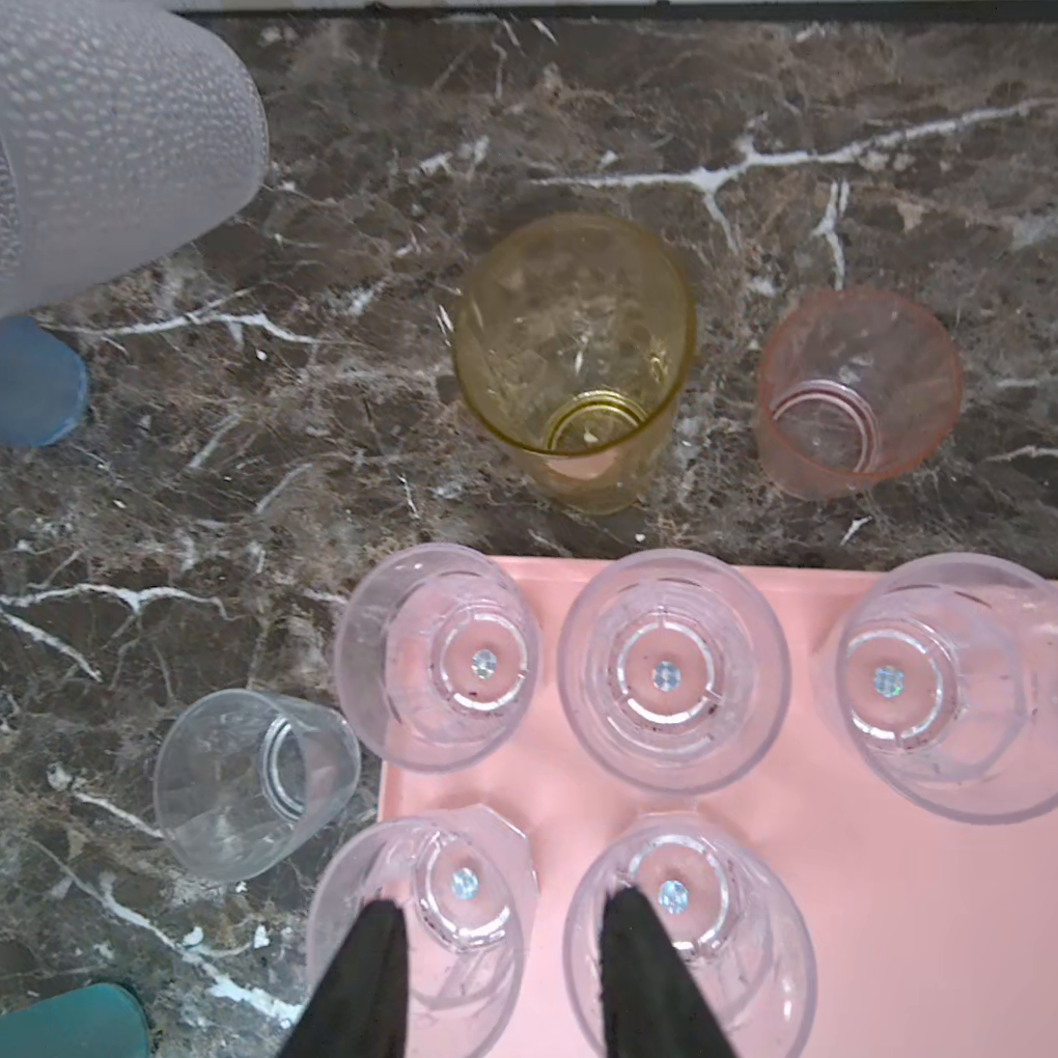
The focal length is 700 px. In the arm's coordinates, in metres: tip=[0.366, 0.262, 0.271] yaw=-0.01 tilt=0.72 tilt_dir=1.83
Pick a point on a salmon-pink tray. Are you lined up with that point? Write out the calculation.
Salmon-pink tray: at (1018, 941)
Going straight down, the gripper lands at: (621, 764)
Gap right in the picture ~ 0.163 m
Gap up in the picture ~ -0.065 m
Picture right, in the arm's axes = (cos(yaw), sin(yaw)) = (cos(-0.01), sin(-0.01)) = (1.000, -0.010)
Picture up, in the arm's axes = (-sin(yaw), cos(yaw)) = (0.010, 1.000)
Move = gap right * picture right + gap up * picture up = 0.163 * (1.000, -0.010) + (-0.065) * (0.010, 1.000) = (0.162, -0.067) m
Goal = tip + move = (0.366, 0.262) + (0.162, -0.067) = (0.528, 0.195) m
Length of the move = sqrt(0.162**2 + (-0.067)**2) = 0.175 m
Lined up (within 0.02 m)? 0.175 >= 0.02, so no
